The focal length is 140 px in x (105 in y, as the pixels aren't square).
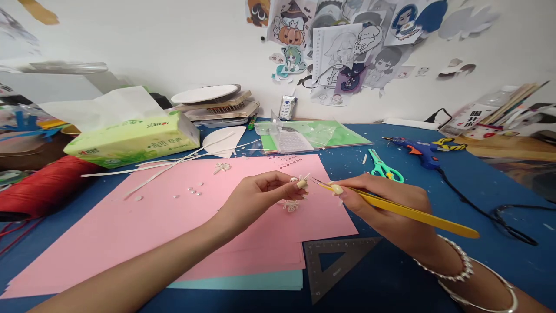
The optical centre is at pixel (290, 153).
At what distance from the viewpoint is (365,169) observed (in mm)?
308

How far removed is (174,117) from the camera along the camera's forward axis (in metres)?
0.286

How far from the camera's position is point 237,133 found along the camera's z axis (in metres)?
0.393

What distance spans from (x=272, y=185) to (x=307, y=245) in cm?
11.3

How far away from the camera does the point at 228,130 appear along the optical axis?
0.404 metres

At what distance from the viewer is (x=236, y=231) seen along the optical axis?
133mm

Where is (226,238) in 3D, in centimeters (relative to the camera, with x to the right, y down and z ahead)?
(-6.1, 10.7, 13.1)

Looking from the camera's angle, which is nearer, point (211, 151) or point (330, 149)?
point (211, 151)

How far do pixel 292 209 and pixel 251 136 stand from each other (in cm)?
27.8

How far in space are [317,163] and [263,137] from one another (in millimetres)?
173

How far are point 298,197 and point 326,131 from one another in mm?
276

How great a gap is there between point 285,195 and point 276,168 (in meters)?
0.141

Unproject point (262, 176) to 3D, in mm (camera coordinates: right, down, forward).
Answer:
(-34, 36, 171)

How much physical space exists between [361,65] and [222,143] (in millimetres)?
508

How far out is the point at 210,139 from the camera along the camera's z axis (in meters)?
0.356

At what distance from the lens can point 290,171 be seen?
28.6 centimetres

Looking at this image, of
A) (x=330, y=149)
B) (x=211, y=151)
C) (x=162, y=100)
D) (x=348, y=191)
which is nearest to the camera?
(x=348, y=191)

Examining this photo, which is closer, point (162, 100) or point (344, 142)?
point (344, 142)

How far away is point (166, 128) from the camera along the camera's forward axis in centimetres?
26.0

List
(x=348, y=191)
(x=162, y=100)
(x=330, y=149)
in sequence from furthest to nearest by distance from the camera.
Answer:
(x=162, y=100) → (x=330, y=149) → (x=348, y=191)

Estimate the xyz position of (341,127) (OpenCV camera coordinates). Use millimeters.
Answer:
(171, -118, 458)

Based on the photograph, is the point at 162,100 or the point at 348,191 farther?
the point at 162,100

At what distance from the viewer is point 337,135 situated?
40.1cm
